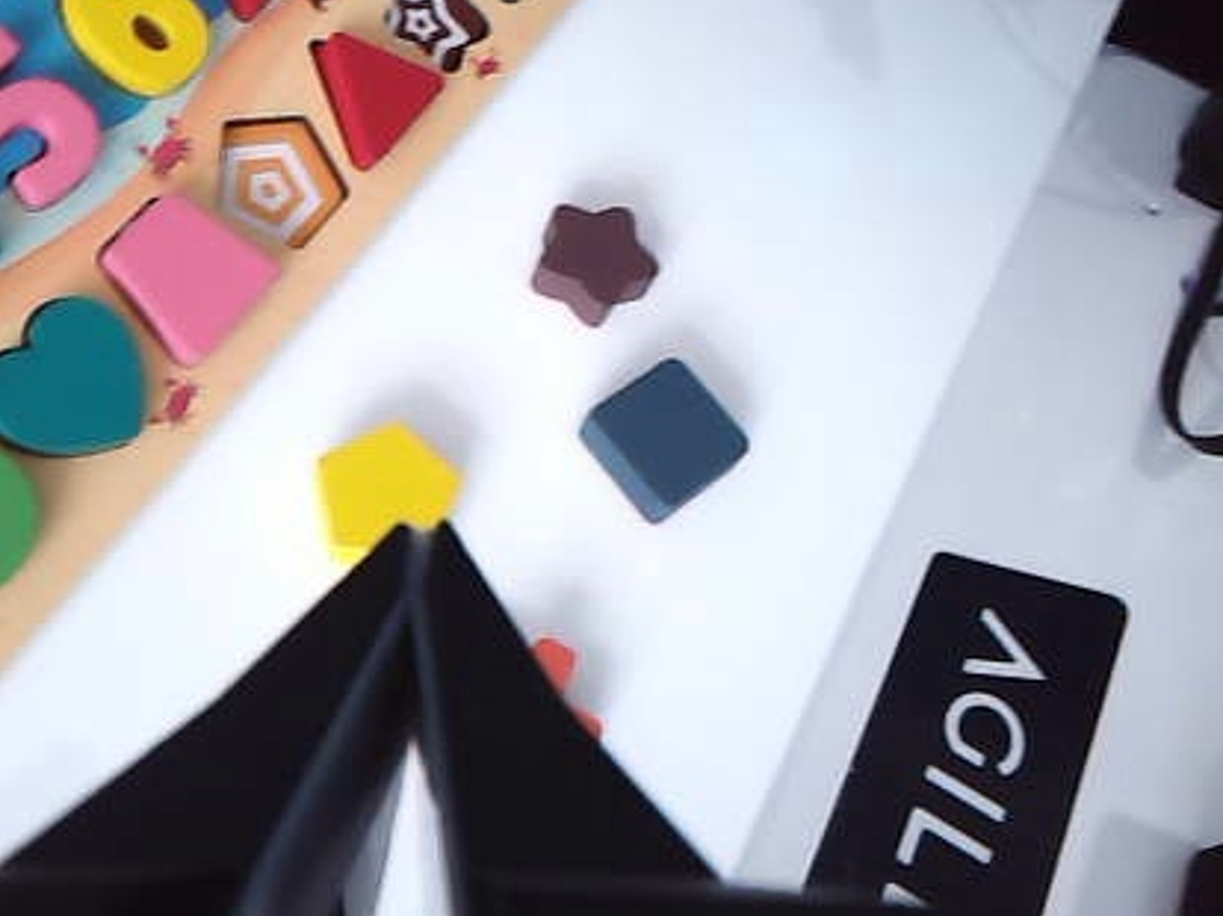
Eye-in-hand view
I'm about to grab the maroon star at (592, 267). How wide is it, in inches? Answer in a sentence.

A grasp on the maroon star at (592, 267) requires a jaw opening of about 1.2 inches.

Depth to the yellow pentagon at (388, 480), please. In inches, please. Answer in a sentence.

The yellow pentagon at (388, 480) appears at a camera distance of 12.5 inches.

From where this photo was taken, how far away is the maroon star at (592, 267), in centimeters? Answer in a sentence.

From the lens, the maroon star at (592, 267) is about 35.5 centimeters away.

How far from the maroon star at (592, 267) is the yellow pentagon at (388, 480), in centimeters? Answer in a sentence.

The direct distance between the yellow pentagon at (388, 480) and the maroon star at (592, 267) works out to 8.2 centimeters.

